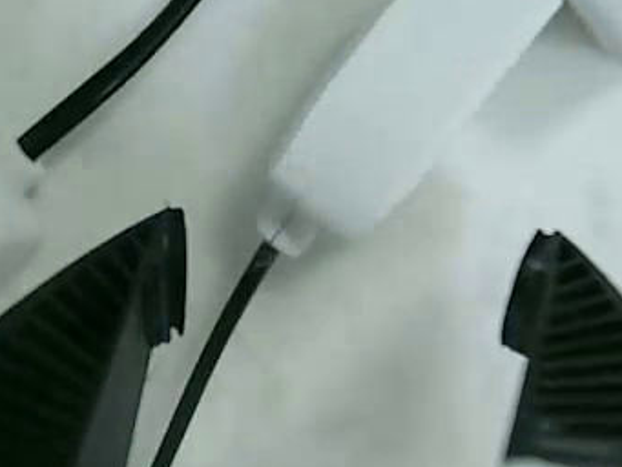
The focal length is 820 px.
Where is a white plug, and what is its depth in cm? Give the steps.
Location: (411, 93)
Edge pixels: (357, 45), (458, 125)
Size in pixels = √((458 - 357)² + (125 - 45)²) = 129 px
Real size ≈ 2.0 cm
Depth = focal length × real size / size in pixels = 820 × 2.0 / 129 = 12.7 cm
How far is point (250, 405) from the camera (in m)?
0.153
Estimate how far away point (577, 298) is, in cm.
11.0
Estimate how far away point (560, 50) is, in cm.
14.5
